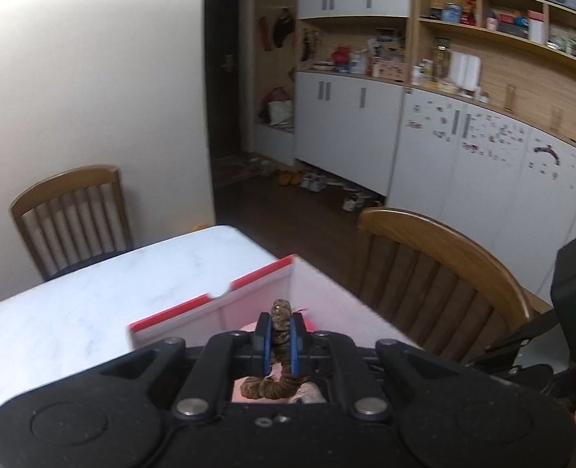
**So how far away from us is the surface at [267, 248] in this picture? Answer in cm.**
182 cm

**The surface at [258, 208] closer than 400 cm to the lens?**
yes

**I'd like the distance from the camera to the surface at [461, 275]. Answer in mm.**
563 mm

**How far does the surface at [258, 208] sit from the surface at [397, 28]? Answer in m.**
1.75 m

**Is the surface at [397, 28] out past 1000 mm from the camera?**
yes

